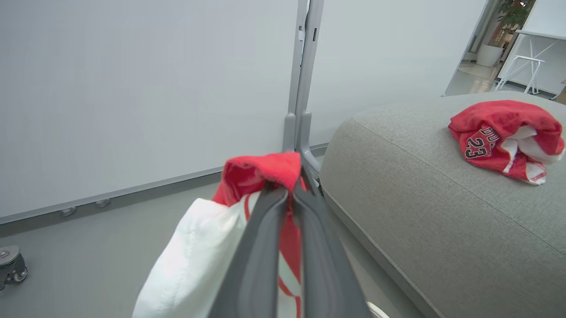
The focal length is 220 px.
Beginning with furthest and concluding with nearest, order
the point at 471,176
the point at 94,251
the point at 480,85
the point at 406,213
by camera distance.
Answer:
the point at 480,85
the point at 94,251
the point at 406,213
the point at 471,176

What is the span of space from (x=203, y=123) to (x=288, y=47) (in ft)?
1.077

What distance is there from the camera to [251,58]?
58.3 cm

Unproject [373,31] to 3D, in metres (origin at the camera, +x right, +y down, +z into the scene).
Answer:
(0.308, -0.414, 0.732)

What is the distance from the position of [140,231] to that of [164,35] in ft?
1.640

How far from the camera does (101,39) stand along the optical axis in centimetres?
41.0

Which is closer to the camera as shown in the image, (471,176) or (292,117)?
(471,176)

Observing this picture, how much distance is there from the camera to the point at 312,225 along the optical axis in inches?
2.65

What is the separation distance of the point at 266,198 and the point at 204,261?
1.75 inches

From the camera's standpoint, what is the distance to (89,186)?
54.1 centimetres

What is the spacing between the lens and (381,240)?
0.460 m

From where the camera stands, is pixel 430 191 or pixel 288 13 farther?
pixel 288 13

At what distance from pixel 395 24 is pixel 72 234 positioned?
47.00 inches

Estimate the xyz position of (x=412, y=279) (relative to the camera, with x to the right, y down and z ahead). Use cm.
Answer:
(24.9, 24.8, 40.9)

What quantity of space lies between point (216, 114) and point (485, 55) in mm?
5414

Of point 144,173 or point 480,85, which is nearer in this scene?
point 144,173

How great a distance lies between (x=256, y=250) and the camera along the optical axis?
62 millimetres

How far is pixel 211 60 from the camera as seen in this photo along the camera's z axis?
0.535 metres

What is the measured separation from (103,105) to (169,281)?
54.3 cm

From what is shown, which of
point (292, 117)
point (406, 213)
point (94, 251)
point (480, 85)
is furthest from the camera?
point (480, 85)

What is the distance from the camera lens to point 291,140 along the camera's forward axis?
791 millimetres

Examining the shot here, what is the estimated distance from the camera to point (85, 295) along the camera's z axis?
432 mm

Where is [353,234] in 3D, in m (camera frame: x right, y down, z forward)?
(0.187, 0.221, 0.579)
